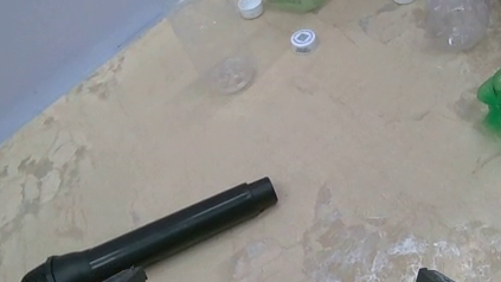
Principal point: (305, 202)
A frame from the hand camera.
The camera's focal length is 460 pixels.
If the gripper's fingertips are the origin and the axes are the camera's (x right, y down, z forward), what are the black microphone's coordinates in mm?
Answer:
-193, 38, 237
